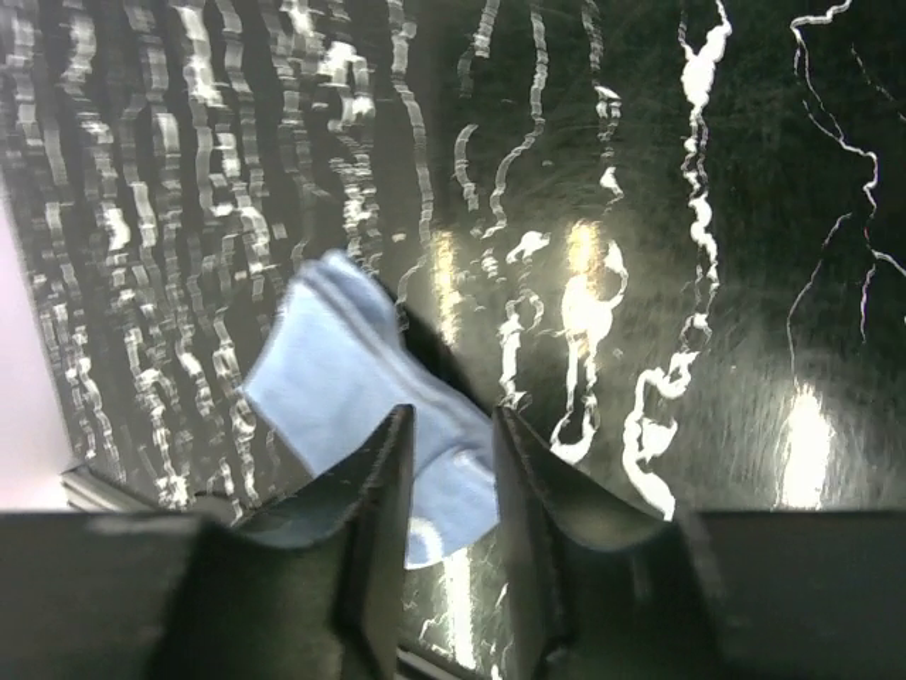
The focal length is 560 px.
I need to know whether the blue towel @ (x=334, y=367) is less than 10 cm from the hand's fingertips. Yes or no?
no
